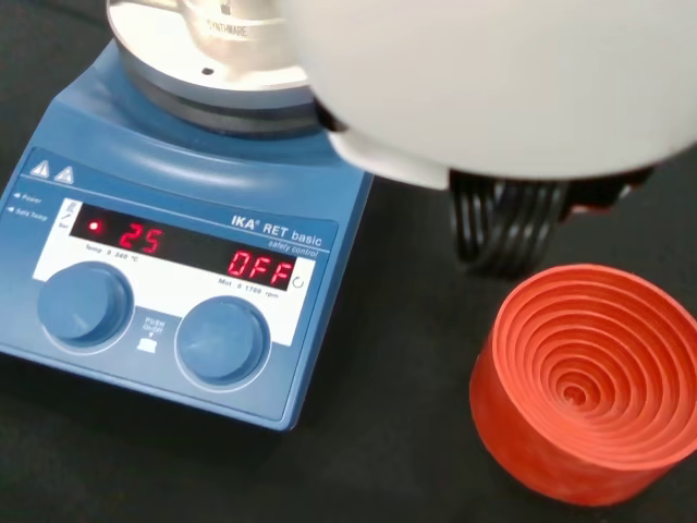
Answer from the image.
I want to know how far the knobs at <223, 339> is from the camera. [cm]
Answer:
about 27.6 cm
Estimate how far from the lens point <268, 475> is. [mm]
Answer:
about 291 mm
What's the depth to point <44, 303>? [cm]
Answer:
about 28.5 cm
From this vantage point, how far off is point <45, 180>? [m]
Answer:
about 0.311 m
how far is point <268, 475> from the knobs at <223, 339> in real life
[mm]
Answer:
about 65 mm
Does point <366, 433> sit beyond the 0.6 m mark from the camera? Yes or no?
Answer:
no
